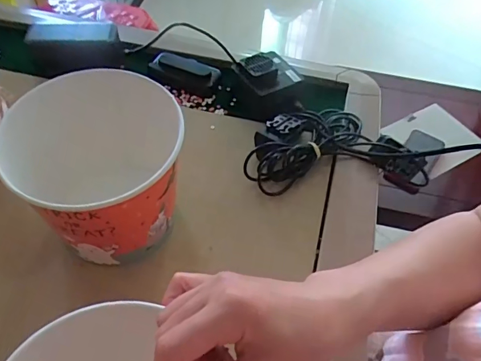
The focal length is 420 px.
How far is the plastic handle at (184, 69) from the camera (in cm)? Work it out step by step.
Endpoints: (152, 61), (219, 79)
Actual size ≈ 10.1 cm
Size in pixels = √((219 - 152)² + (79 - 61)²) = 69 px
Depth = focal length × actual size / size in pixels = 420 × 10.1 / 69 = 61.5 cm
